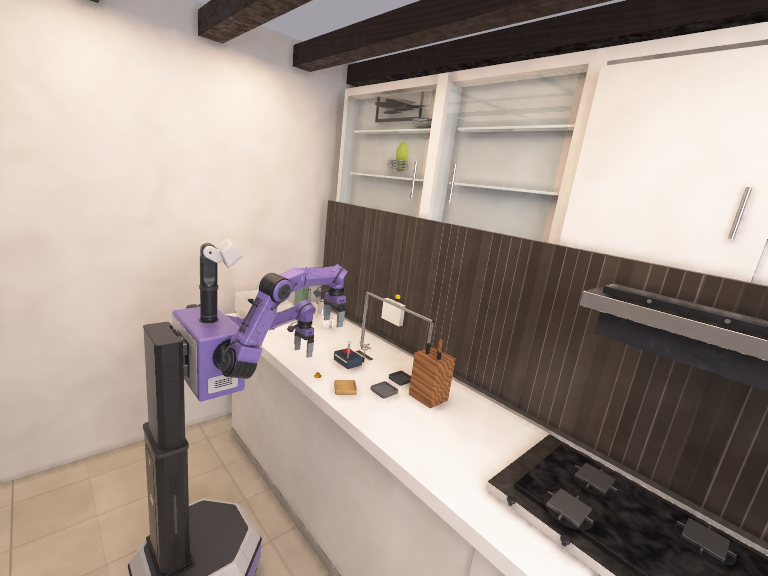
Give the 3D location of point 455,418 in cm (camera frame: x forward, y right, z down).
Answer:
(167.7, 31.4, 57.3)

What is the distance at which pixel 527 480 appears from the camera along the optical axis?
1279 millimetres

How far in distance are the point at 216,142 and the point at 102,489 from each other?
2.151 m

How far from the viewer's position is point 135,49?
201.9 cm

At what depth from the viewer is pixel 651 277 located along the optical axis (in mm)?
1355

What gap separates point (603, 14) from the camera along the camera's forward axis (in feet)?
5.238

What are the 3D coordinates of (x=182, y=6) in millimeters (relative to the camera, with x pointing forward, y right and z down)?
(2102, -1108, -1548)

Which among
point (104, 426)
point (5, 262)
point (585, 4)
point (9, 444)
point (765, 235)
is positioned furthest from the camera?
point (104, 426)

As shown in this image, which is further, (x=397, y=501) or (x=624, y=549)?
(x=397, y=501)

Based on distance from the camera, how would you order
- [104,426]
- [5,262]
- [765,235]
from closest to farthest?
[765,235], [5,262], [104,426]

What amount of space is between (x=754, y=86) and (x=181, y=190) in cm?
263.9

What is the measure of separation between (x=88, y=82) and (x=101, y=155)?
0.349 meters

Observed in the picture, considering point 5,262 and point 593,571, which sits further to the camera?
point 5,262

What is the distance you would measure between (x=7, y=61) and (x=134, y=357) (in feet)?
5.340

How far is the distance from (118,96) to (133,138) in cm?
20.9

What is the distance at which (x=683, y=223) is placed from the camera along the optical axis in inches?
51.09

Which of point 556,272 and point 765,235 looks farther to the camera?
point 556,272

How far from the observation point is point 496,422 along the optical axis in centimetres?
168.4

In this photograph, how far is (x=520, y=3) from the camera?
1399 mm

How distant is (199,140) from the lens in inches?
91.90

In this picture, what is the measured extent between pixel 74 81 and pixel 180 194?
698 mm

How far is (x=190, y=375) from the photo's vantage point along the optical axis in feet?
4.612

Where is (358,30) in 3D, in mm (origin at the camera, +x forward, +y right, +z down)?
(2062, -138, -1389)
